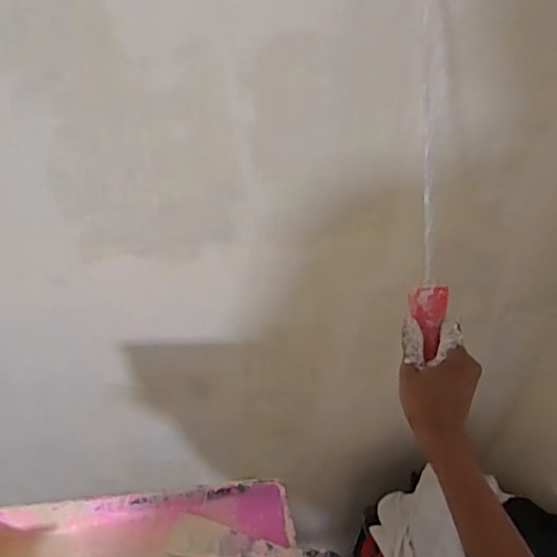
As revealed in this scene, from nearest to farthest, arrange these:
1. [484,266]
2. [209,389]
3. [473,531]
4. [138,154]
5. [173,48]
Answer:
1. [473,531]
2. [173,48]
3. [138,154]
4. [484,266]
5. [209,389]

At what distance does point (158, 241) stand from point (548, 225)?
0.654 meters

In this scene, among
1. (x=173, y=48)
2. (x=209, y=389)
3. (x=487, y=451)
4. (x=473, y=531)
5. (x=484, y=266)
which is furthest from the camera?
(x=487, y=451)

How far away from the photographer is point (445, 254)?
877 millimetres

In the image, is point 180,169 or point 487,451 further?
point 487,451

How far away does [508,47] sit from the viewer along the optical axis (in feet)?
2.214

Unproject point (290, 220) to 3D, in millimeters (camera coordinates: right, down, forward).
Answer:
(18, -92, 826)

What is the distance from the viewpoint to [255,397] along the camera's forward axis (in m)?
1.157

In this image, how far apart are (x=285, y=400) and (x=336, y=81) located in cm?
72.3

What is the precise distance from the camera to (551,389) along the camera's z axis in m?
1.126

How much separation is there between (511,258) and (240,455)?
2.485 ft

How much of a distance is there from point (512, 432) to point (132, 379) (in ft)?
2.929

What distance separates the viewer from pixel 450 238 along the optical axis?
859 millimetres

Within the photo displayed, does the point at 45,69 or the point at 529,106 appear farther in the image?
the point at 529,106

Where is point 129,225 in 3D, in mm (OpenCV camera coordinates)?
(-230, -82, 794)

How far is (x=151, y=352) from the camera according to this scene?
1020 mm

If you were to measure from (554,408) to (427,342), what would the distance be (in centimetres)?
80.7

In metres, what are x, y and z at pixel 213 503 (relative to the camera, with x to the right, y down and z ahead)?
(-0.082, 0.280, 0.643)

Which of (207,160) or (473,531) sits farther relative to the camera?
(207,160)

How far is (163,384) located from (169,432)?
151mm

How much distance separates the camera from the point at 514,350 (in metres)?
1.178

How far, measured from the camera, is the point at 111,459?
3.753 feet

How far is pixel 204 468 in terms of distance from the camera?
4.071 ft
